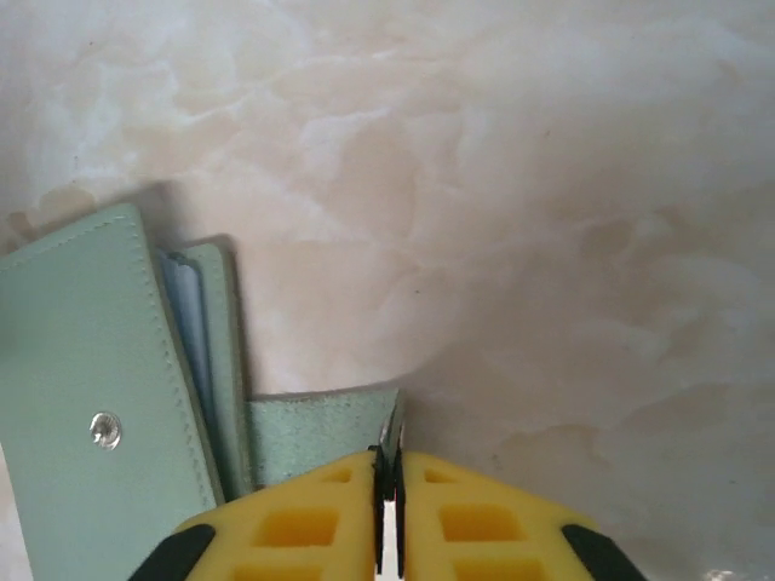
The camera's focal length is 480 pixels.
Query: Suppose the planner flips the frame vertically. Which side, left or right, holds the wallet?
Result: Left
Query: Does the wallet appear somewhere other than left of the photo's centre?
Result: No
